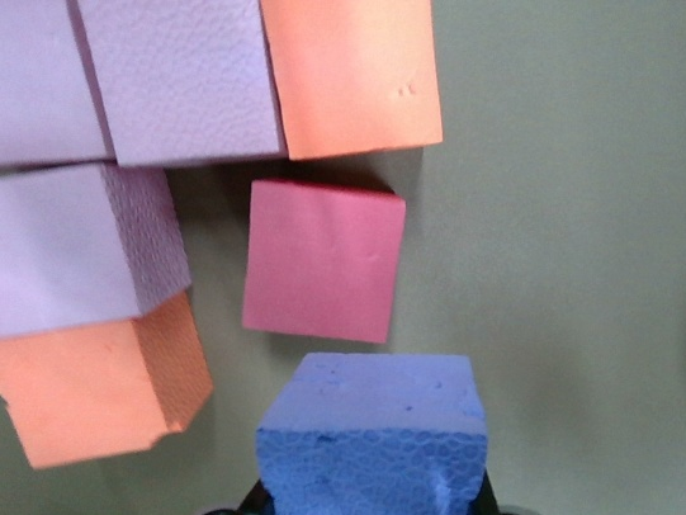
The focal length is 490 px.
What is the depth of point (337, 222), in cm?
19.2
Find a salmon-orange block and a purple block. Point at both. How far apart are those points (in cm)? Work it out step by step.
Salmon-orange block: at (99, 390), depth ≈ 20.4 cm
Purple block: at (181, 66), depth ≈ 17.0 cm
Difference in the image plane ≈ 12.9 cm
Depth difference = 20.4 − 17.0 = 3.4 cm
Straight-line distance = √(difference in the image plane² + depth difference²) = √(12.9² + 3.4²) = 13.3 cm
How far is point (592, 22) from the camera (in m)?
0.233
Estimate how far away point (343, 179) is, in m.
0.243
